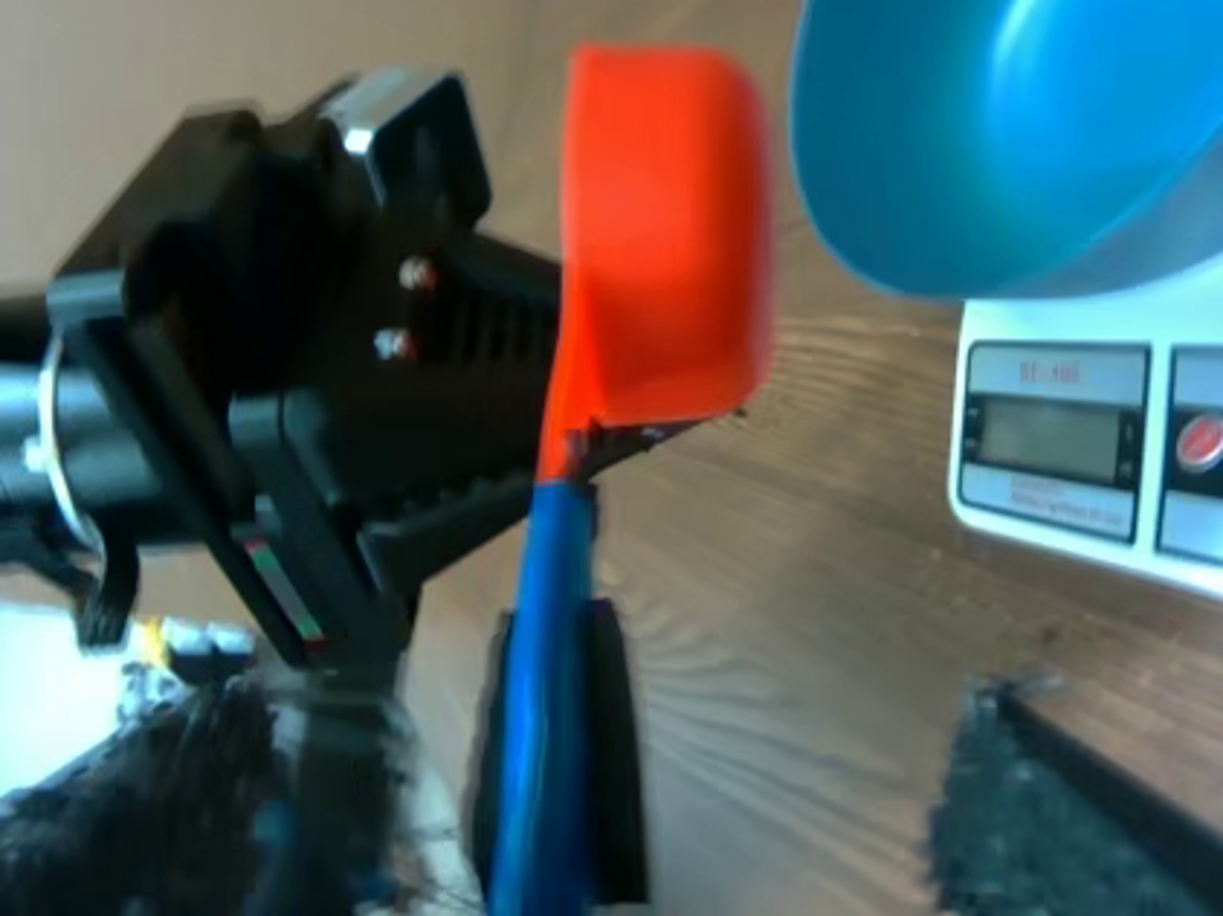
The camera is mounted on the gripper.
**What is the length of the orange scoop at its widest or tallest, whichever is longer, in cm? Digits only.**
6

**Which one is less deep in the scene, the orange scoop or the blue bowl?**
orange scoop

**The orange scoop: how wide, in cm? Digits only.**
3

